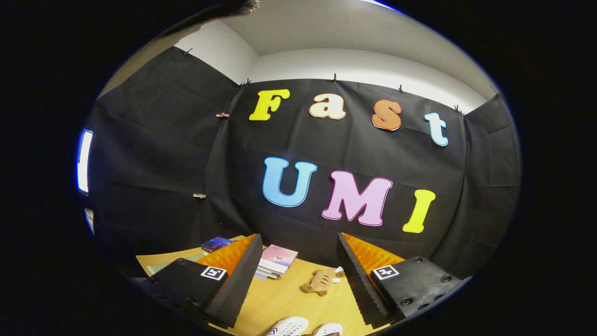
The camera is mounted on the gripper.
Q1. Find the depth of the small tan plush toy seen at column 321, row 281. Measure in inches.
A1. 19.1 inches

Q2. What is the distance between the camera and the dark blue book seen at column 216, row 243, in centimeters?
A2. 64.0 centimeters

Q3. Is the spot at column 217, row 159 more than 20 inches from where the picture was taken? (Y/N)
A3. Y

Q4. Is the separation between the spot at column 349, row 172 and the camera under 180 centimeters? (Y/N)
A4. Y

